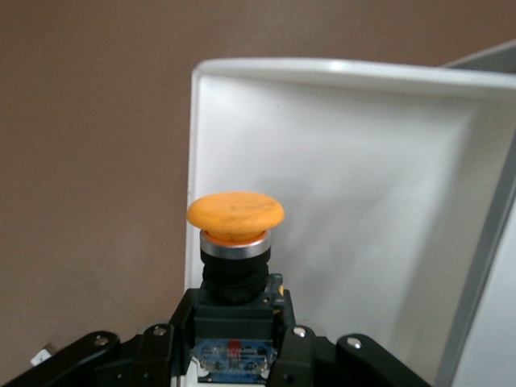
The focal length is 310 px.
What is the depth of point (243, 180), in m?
0.212
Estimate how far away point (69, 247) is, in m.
0.482
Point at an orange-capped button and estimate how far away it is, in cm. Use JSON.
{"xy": [234, 218], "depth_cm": 12.6}
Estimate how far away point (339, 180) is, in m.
0.205
